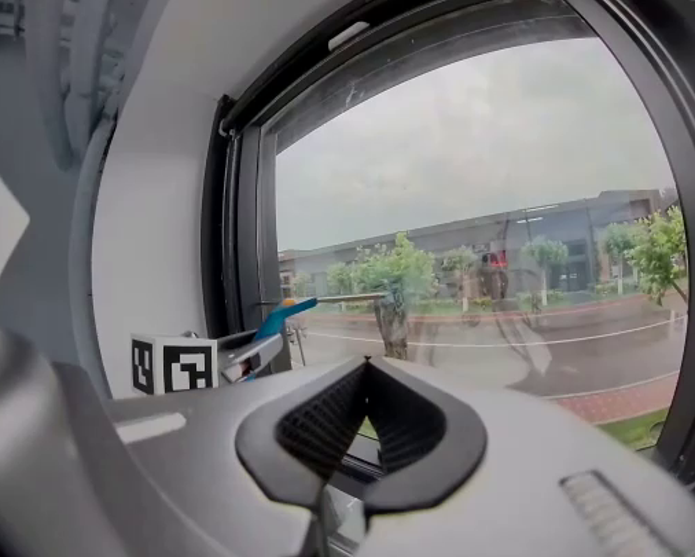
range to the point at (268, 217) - 50.6 cm
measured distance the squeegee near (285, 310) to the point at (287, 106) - 49.5 cm
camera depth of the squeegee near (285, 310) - 34.1 cm
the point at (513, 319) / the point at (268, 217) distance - 54.6 cm
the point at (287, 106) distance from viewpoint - 42.1 cm
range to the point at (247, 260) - 47.9 cm
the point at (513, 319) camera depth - 21.4 cm
